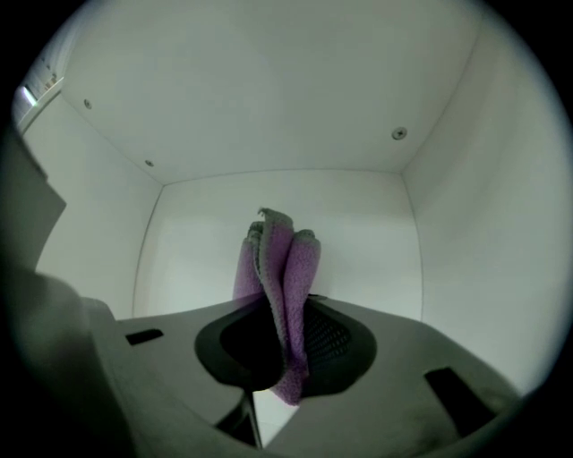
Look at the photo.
How much distance separates the camera from the cloth at pixel 285,278?
The cloth at pixel 285,278 appears at a camera distance of 3.7 inches.
Tell me the distance from the viewpoint to the spot at pixel 378,214.
Measured from the camera, the spot at pixel 378,214 is 4.9 inches away.
Between the spot at pixel 262,267 and the spot at pixel 406,203, which is nearer the lens?
Of the two, the spot at pixel 406,203 and the spot at pixel 262,267, the one nearest the camera is the spot at pixel 262,267.
how far away is the cloth at pixel 285,278 from the spot at pixel 409,216
The distance of the spot at pixel 409,216 from the cloth at pixel 285,278 is about 5.7 inches.
Which object has the greater depth, the spot at pixel 391,256 or the spot at pixel 181,216?
Of the two, the spot at pixel 391,256 and the spot at pixel 181,216, the farther is the spot at pixel 181,216.
The spot at pixel 409,216 is it farther from camera than the spot at pixel 183,196?
No.
How far is the spot at pixel 378,214 from the spot at pixel 181,216?
The spot at pixel 181,216 lies at a distance from the spot at pixel 378,214 of about 9.8 inches.
